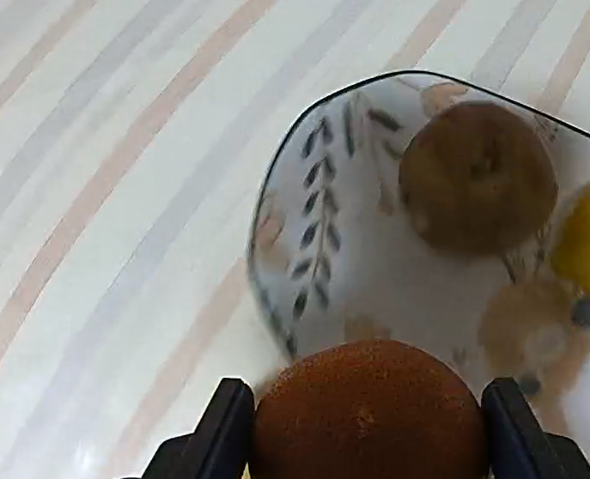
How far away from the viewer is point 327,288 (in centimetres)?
22.6

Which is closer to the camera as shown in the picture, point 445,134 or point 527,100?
point 445,134

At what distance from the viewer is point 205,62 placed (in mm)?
255

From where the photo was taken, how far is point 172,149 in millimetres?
245

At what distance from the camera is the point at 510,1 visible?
274mm

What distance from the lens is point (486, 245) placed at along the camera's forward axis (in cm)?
19.2

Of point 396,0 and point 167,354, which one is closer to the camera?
point 167,354

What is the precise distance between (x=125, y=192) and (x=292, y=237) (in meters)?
0.084

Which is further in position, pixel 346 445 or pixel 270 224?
pixel 270 224

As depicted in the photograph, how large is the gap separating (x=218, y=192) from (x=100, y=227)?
0.193 feet

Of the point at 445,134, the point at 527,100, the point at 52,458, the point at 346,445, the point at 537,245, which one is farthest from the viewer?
the point at 527,100

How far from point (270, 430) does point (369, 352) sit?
0.027 metres

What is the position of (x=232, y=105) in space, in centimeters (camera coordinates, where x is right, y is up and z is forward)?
(-3.1, 6.5, 25.1)

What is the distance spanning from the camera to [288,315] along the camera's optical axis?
208 mm

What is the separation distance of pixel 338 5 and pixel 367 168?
9.9 centimetres

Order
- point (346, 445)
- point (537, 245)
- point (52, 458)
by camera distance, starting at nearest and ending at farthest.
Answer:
1. point (346, 445)
2. point (52, 458)
3. point (537, 245)

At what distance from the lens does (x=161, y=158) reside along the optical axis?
0.800 feet

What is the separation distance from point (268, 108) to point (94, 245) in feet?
0.347

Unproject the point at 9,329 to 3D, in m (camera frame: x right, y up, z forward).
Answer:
(-0.139, -0.041, 0.224)

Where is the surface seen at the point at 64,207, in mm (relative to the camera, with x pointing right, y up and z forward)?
(-111, 16, 237)

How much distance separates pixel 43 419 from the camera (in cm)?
21.7

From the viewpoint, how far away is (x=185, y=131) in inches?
9.72
